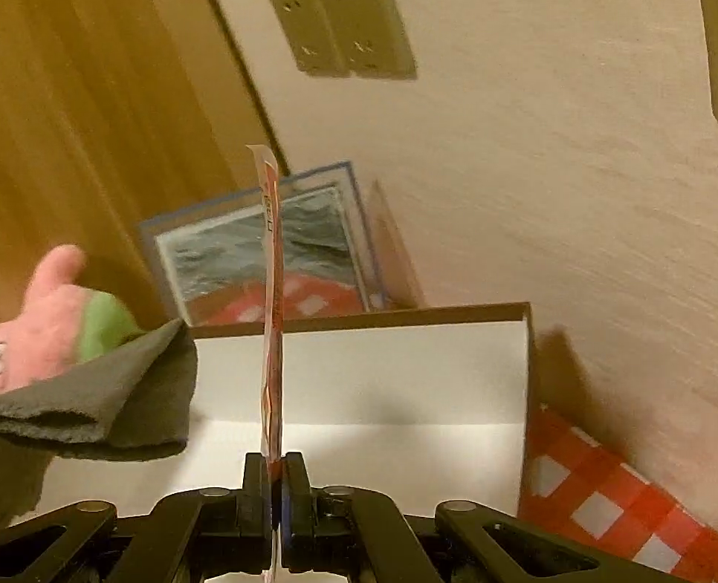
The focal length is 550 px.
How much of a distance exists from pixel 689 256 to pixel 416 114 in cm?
21.8

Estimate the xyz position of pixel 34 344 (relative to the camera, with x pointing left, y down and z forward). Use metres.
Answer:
(0.305, 0.047, 0.462)

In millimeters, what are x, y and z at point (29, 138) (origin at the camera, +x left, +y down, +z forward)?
(330, -165, 484)

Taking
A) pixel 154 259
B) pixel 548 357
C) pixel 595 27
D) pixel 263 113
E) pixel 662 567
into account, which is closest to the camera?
pixel 595 27

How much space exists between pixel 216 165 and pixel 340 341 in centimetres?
31.6

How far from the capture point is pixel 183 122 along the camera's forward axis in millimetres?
572

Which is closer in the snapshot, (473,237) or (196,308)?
(473,237)

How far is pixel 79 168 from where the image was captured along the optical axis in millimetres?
525

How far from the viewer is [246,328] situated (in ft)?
1.365

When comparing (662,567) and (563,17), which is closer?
(563,17)

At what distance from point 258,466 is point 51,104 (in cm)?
52.5

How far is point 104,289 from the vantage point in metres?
0.582

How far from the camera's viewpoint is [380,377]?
1.339 ft

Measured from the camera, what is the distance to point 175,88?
55.3cm

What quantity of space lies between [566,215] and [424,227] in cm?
17.0

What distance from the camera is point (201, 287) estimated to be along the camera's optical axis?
1.698ft

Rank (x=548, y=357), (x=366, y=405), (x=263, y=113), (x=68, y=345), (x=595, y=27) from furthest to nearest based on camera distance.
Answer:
(x=263, y=113) > (x=68, y=345) > (x=366, y=405) > (x=548, y=357) > (x=595, y=27)

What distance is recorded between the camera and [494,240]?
0.390m

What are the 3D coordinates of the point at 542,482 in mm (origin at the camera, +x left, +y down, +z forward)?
(-132, 129, 360)

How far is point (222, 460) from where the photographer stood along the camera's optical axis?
462mm

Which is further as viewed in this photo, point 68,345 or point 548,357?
point 68,345

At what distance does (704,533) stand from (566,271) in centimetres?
19.5

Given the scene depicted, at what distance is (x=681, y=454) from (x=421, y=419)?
204 mm
